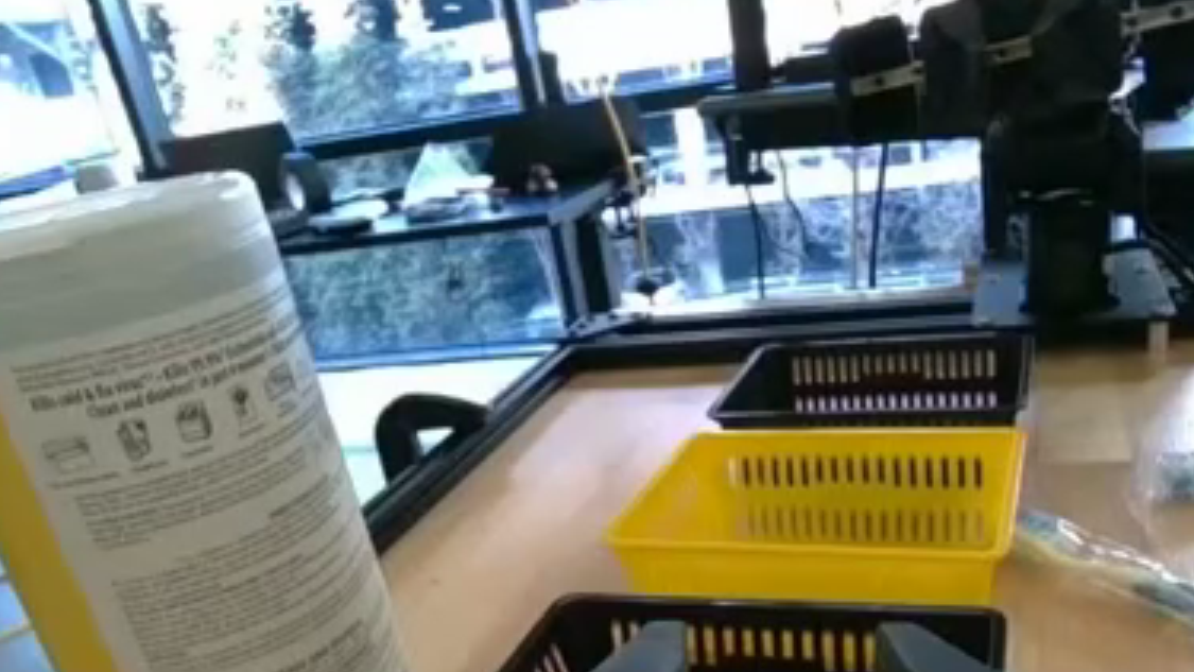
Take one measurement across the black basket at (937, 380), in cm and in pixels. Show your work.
Physical span ≈ 15.9 cm
Edge pixels: (733, 382), (1026, 378)
Apparent span = √((1026 - 733)² + (382 - 378)²) = 293 px
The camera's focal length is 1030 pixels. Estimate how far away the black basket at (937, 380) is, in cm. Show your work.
Distance = focal length · physical span / apparent span = 1030 · 15.9 / 293 = 55.9 cm
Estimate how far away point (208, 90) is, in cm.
302.5
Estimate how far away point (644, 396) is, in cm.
72.7
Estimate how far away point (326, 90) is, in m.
2.924
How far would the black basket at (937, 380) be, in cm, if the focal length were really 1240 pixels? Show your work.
Distance = focal length · physical span / apparent span = 1240 · 15.9 / 293 = 67.3 cm
